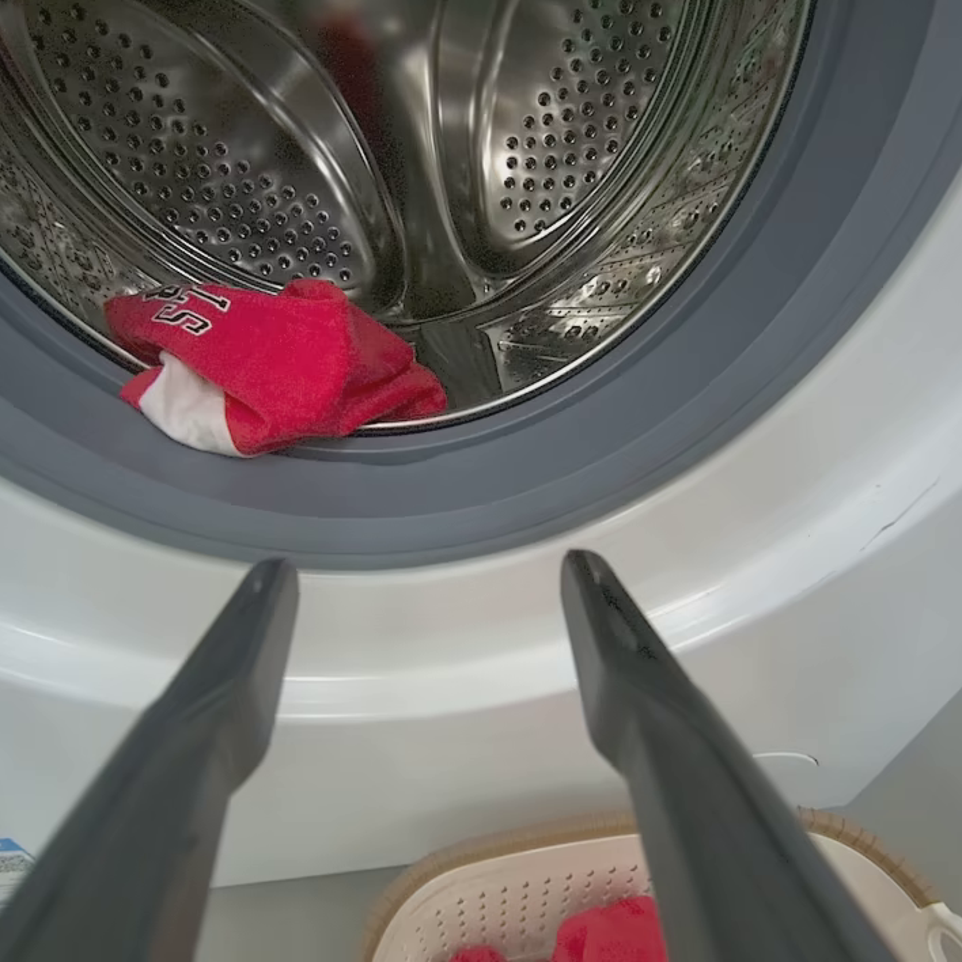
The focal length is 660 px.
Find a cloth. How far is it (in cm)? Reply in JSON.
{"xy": [276, 372], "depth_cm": 25.4}
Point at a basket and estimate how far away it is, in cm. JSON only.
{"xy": [493, 889], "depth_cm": 33.8}
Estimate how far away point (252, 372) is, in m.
0.251
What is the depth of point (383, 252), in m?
0.510
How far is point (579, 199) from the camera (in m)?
0.493
